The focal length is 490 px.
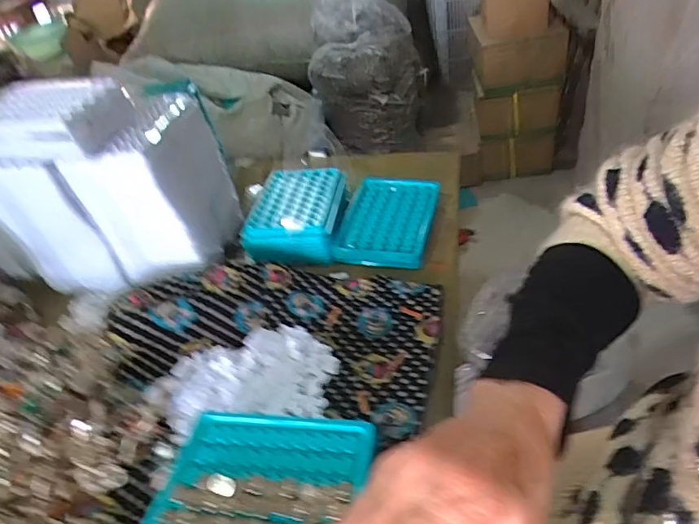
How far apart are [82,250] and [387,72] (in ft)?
4.77

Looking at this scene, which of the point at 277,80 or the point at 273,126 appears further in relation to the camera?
the point at 277,80

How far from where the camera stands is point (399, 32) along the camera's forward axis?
180.9cm

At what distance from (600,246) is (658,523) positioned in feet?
0.58

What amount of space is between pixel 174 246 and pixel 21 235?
0.499 feet

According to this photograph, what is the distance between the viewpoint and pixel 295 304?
477 millimetres

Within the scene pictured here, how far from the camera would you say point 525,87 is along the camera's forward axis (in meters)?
1.77

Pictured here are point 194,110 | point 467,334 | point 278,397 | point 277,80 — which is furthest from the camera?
point 277,80

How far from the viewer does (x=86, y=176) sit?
46.9 centimetres

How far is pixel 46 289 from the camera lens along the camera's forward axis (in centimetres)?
58.3

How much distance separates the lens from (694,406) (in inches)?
9.03

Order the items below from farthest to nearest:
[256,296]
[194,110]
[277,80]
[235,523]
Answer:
1. [277,80]
2. [194,110]
3. [256,296]
4. [235,523]

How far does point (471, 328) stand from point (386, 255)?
645mm

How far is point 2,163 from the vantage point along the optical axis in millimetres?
471

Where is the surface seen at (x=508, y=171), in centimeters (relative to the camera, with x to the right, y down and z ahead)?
(64.6, -36.6, 196.1)

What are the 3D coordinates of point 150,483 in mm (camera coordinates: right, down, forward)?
(-145, 163, 368)

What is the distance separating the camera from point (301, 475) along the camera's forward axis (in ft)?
1.05

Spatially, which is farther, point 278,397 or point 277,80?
point 277,80

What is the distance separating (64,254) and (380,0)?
156.8 centimetres

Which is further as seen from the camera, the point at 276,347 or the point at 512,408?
the point at 276,347

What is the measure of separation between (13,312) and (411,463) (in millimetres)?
516

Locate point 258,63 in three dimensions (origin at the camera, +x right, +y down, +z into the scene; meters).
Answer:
(-0.363, -0.802, 2.061)

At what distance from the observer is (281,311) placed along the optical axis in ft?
1.55
